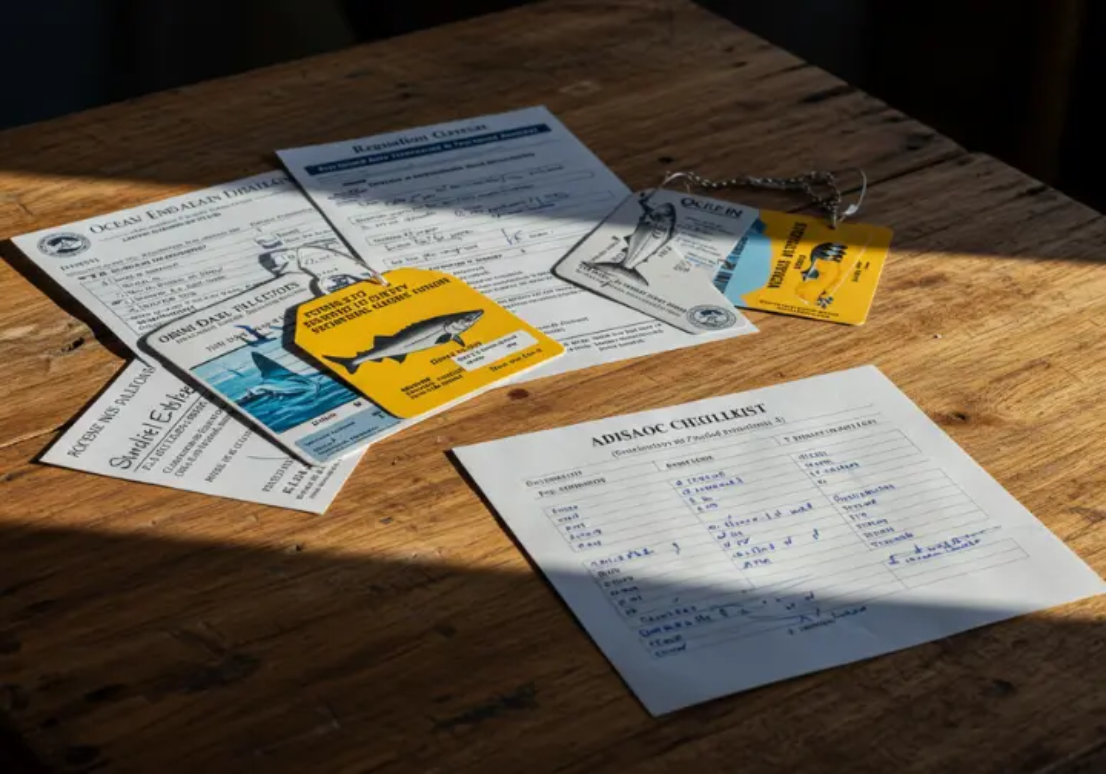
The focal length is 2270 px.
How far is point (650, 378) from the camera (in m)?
1.128
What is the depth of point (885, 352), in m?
1.157
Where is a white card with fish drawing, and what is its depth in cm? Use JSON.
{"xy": [269, 373], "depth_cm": 110.8}
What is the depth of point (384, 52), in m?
1.450
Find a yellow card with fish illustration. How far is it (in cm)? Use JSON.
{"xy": [418, 340], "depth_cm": 113.7}
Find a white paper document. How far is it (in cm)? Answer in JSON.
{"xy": [770, 533], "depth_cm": 102.9}
